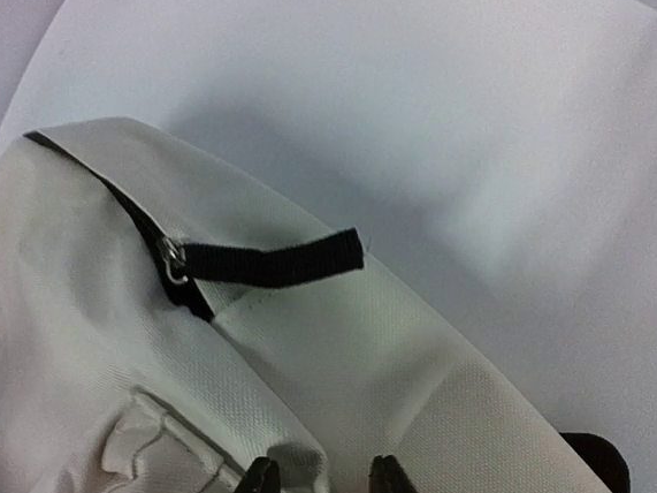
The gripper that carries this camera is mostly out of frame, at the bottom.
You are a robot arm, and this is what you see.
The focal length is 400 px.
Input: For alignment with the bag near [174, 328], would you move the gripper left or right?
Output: Left.
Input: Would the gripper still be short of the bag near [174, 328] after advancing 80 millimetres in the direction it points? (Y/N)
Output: N.
